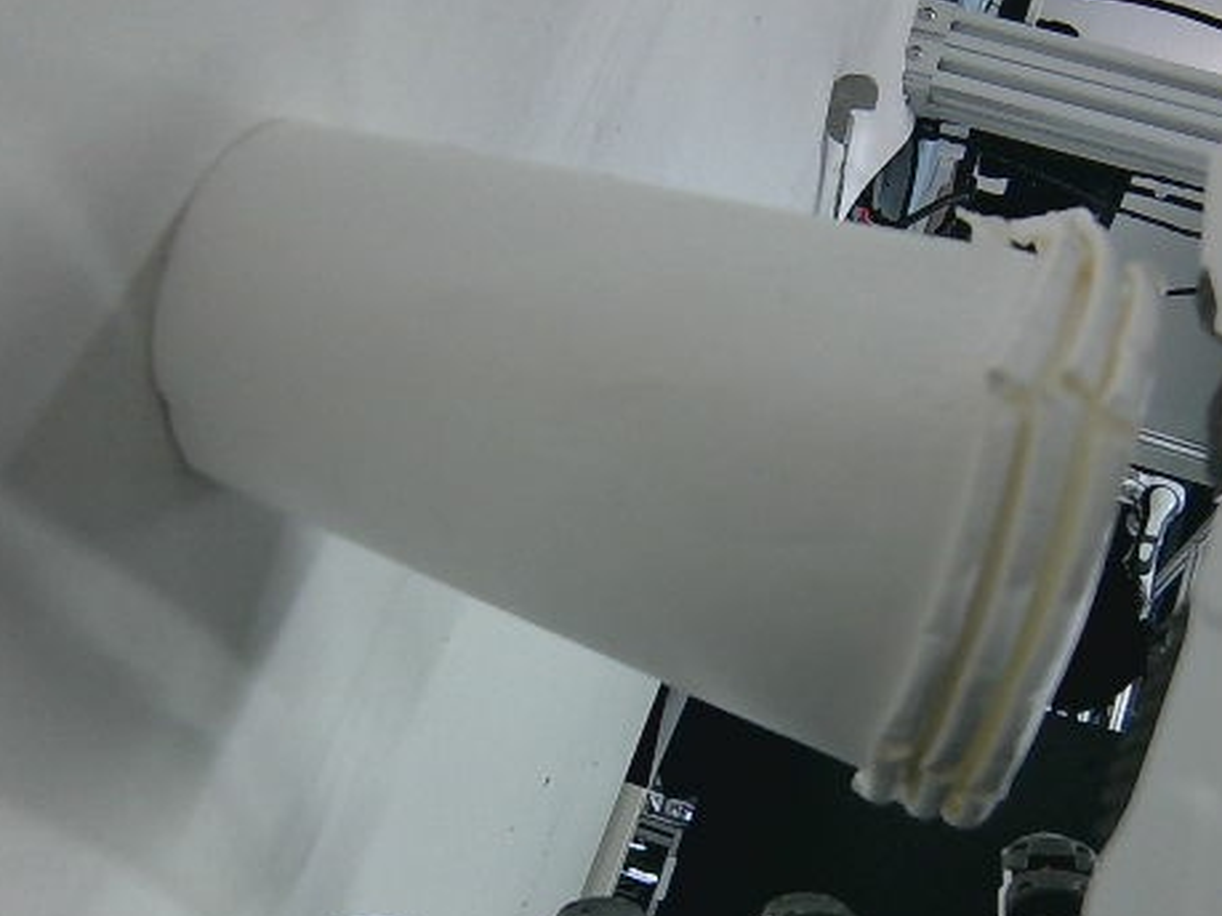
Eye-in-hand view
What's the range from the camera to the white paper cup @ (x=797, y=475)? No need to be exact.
About 13 cm.
